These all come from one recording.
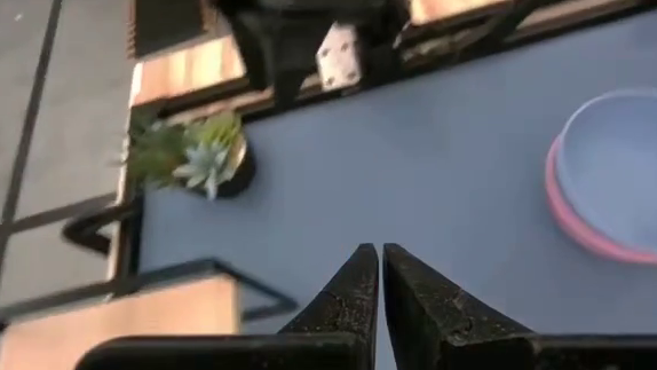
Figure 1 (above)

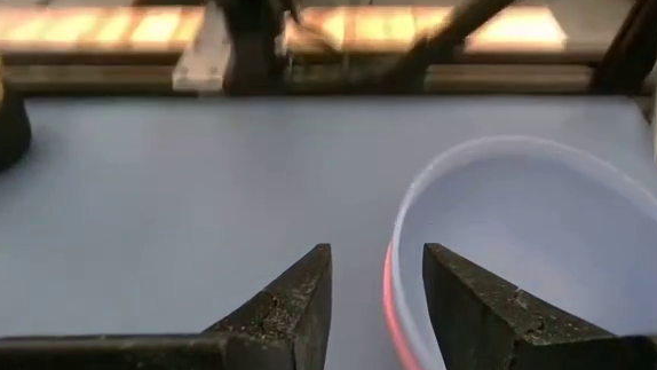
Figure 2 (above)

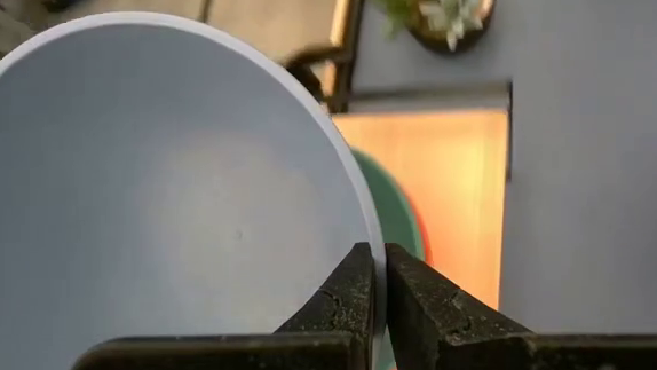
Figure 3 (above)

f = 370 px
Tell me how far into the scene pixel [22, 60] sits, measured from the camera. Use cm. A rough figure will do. approx. 11 cm
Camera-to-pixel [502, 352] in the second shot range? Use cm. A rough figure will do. approx. 6 cm
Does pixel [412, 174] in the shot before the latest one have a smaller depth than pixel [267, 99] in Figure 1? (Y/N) Y
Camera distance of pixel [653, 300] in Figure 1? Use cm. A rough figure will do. approx. 32 cm
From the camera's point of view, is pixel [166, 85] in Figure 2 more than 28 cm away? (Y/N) Y
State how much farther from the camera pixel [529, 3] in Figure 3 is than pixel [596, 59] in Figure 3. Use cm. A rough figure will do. approx. 6 cm
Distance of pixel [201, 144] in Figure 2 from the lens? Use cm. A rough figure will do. approx. 36 cm
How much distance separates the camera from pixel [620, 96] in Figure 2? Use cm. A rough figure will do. approx. 38 cm
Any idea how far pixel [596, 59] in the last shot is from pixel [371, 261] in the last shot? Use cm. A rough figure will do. approx. 41 cm
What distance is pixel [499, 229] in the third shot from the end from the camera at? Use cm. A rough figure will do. approx. 39 cm
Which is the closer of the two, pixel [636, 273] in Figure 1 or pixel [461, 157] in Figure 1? pixel [636, 273] in Figure 1
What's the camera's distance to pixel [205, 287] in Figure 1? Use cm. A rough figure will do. approx. 26 cm
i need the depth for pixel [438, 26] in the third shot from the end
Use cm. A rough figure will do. approx. 50 cm
